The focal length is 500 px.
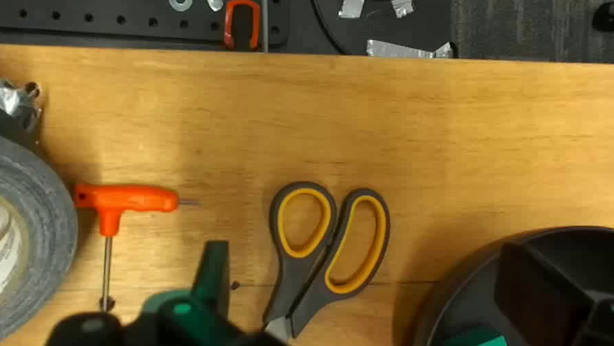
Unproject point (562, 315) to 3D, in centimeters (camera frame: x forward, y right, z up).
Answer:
(13.1, 6.4, -3.6)

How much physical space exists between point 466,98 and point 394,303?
0.14 m

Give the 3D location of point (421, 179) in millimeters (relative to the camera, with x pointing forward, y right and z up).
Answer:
(330, 74, -4)

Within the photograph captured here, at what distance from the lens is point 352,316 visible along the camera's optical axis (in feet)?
1.07

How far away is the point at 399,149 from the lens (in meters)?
0.33

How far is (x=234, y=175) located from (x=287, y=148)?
3.7 cm

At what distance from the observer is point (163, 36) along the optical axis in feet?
1.36

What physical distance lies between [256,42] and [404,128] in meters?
0.17

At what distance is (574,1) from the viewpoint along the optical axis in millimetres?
1430

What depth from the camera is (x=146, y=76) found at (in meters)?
0.29

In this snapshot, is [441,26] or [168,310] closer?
[168,310]

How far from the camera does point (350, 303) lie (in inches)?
12.78

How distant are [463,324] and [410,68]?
0.17m

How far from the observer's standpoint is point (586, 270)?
0.34 meters

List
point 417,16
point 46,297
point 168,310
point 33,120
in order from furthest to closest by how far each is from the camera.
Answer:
point 417,16, point 33,120, point 46,297, point 168,310

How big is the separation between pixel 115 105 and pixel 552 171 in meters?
0.28

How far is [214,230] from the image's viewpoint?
306 mm

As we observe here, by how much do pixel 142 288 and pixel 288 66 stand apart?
0.16 metres

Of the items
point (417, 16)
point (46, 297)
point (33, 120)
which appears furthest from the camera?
point (417, 16)

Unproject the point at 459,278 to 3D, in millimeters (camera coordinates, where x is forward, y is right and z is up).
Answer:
(281, 84, -58)

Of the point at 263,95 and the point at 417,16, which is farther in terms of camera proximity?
the point at 417,16

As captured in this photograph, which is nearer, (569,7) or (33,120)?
(33,120)

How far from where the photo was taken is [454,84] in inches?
13.08
